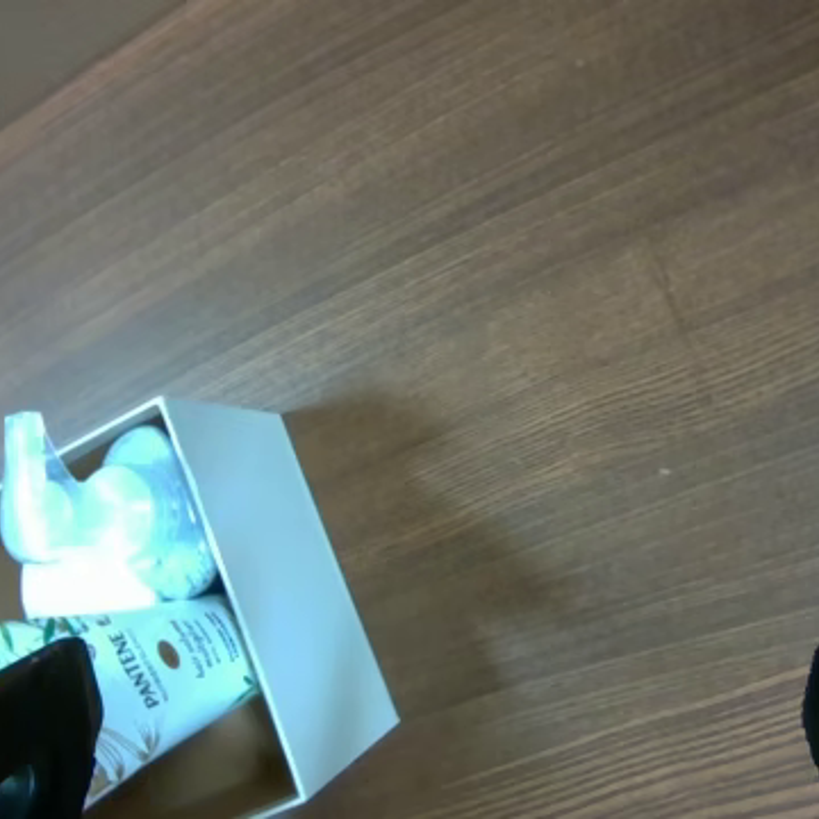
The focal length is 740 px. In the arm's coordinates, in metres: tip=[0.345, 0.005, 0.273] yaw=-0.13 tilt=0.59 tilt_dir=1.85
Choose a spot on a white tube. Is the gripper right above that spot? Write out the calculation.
White tube: pixel (171, 669)
Going straight down, the gripper lands at: (621, 539)
Error right in the image ≈ -0.181 m
Error up in the image ≈ -0.052 m
Image right, in the arm's axes = (cos(yaw), sin(yaw)) = (cos(-0.13), sin(-0.13)) = (0.992, -0.130)
Image up, in the arm's axes = (-sin(yaw), cos(yaw)) = (0.130, 0.992)
Move = error right · image right + error up · image up = -0.181 · (0.992, -0.130) + (-0.052) · (0.130, 0.992) = (-0.186, -0.028) m
Goal = tip + move = (0.345, 0.005) + (-0.186, -0.028) = (0.159, -0.023) m
Length of the move = √((-0.186)² + (-0.028)²) = 0.188 m
Lined up (within 0.02 m)? 0.188 ≥ 0.02, so no
